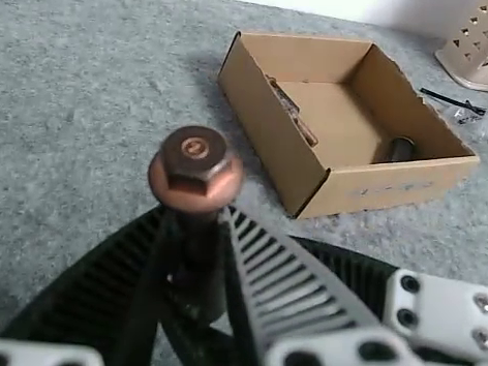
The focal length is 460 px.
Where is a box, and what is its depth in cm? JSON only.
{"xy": [356, 99], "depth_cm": 46.4}
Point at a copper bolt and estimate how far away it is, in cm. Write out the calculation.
Location: (194, 172)
Endpoints: (157, 152), (238, 192)
Size in the image = √((238 - 157)² + (192 - 152)²) = 90 px
Real size ≈ 2.1 cm
Depth = focal length · real size / size in the image = 460 · 2.1 / 90 = 10.7 cm
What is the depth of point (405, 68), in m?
0.55
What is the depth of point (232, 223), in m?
0.12
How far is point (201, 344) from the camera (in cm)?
13.1
